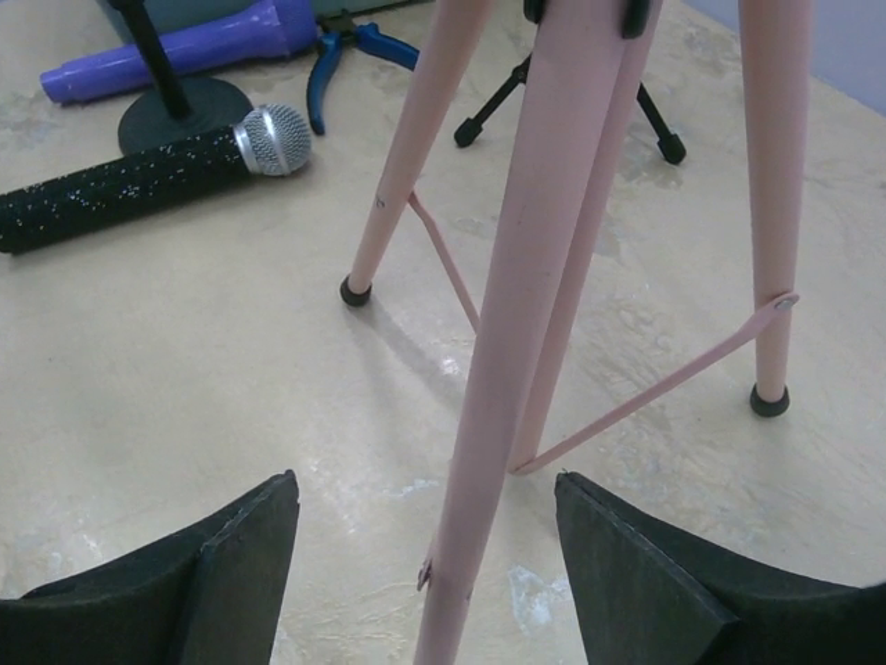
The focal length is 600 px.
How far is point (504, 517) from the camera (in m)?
0.320
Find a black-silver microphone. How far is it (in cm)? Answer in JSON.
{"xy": [93, 200], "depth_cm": 41.4}
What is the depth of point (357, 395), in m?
0.362
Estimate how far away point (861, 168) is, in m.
0.442
